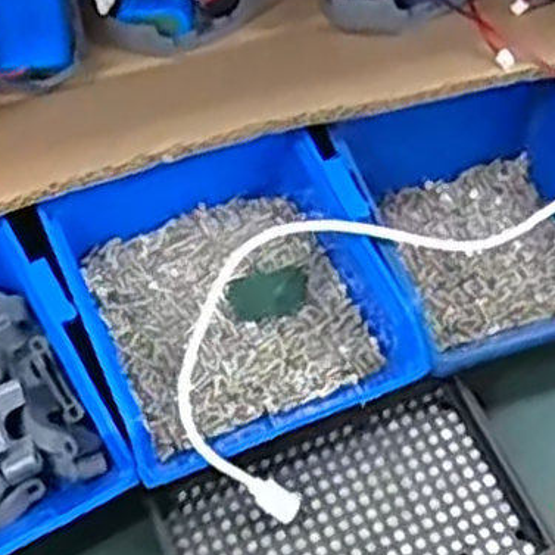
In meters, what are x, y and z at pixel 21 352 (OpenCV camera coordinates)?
(-0.107, 0.031, 0.437)

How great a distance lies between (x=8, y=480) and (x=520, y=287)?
0.755 feet

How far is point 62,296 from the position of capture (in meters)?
0.404

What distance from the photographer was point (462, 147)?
507 millimetres

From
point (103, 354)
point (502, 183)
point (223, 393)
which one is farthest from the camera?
point (502, 183)

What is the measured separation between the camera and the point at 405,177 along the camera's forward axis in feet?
1.650

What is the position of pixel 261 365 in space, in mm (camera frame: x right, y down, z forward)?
(-7, 37, 437)

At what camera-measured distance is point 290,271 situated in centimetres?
45.3

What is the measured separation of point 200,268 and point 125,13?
0.472 feet

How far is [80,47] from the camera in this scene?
20.39 inches

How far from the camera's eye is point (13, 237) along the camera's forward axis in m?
0.423

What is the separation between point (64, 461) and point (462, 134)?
24.2 centimetres

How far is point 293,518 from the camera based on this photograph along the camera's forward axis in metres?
0.402

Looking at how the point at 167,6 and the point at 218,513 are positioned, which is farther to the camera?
the point at 167,6

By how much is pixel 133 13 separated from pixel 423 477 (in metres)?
0.263

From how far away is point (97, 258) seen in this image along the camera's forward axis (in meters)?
0.457

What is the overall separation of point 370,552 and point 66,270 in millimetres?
160

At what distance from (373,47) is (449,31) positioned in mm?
36

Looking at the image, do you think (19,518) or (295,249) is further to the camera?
(295,249)

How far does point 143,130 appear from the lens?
497mm

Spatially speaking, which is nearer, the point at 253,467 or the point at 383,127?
the point at 253,467

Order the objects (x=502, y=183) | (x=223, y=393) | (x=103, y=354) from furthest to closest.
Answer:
(x=502, y=183) > (x=223, y=393) > (x=103, y=354)

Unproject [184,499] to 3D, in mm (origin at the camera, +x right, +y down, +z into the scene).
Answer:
(-36, 87, 411)
